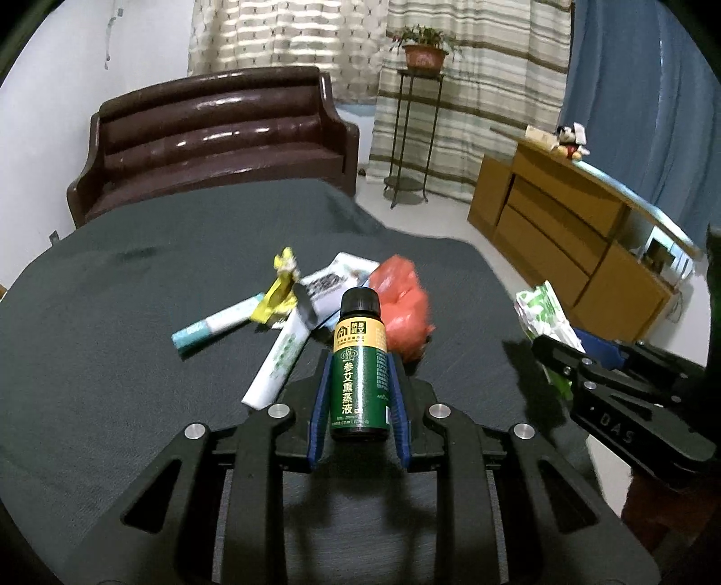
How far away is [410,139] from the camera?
1811mm

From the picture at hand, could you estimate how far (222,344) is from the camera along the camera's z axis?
18.9 cm

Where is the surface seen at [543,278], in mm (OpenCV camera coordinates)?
(882, -60, 1139)

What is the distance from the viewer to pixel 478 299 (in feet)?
0.828

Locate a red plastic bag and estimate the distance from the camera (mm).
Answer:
(403, 311), 176 mm

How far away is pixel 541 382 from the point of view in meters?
0.180

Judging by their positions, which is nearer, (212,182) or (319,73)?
(212,182)

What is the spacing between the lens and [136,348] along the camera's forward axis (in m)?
0.170

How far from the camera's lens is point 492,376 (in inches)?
7.31

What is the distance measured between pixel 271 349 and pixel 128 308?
16.2 cm

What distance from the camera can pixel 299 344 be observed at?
0.620ft

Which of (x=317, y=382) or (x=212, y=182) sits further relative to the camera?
(x=212, y=182)

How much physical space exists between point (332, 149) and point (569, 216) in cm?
145.8

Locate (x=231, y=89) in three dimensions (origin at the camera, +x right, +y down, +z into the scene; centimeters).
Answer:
(-91.6, -142.1, 142.0)

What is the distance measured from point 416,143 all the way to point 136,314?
6.711 feet

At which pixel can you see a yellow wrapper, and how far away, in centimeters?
(280, 293), 21.5 centimeters

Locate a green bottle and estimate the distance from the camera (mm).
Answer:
[359, 378], 101 mm

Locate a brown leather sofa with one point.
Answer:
(216, 144)

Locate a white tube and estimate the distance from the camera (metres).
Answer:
(280, 365), 0.170 metres

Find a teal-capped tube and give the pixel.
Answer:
(216, 324)

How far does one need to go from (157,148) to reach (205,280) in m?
1.862

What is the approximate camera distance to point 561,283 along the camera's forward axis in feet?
3.353

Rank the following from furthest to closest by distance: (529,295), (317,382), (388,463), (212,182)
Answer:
(212,182) > (529,295) > (388,463) > (317,382)
